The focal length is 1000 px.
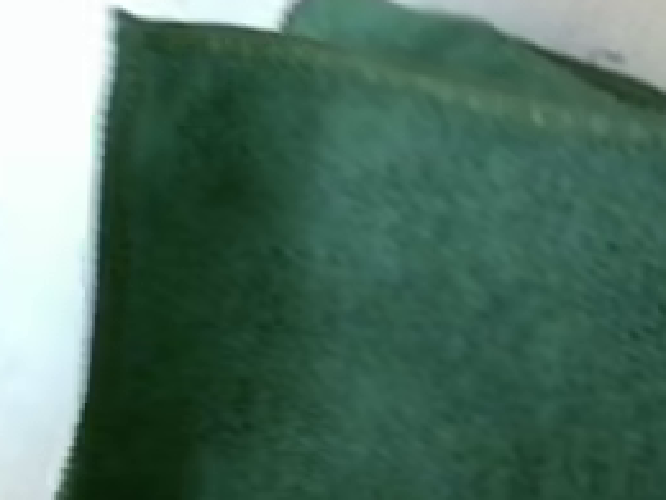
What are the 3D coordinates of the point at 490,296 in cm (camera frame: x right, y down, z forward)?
(2.5, 0.7, 15.5)

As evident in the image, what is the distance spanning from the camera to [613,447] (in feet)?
0.459

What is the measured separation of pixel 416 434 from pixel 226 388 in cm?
4.2

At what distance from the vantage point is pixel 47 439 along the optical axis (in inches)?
11.81

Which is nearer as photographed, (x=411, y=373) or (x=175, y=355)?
(x=411, y=373)

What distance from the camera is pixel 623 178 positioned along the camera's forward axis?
138 millimetres

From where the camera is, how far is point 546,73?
0.174 meters

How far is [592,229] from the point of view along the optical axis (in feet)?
0.466

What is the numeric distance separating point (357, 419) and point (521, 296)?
0.040 metres

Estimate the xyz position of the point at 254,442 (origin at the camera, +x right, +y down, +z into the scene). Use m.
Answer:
(-0.014, 0.035, 0.186)

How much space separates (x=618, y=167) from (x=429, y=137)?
0.111 feet

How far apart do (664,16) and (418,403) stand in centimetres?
8.2

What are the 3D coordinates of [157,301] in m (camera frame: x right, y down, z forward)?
(-0.033, 0.010, 0.200)

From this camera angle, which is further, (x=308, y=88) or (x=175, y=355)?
(x=175, y=355)

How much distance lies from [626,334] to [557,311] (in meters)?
0.012

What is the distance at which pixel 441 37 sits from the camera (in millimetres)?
197

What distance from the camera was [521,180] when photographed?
0.150m

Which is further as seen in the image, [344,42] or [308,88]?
[344,42]

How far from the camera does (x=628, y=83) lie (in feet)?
0.570

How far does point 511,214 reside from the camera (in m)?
0.152
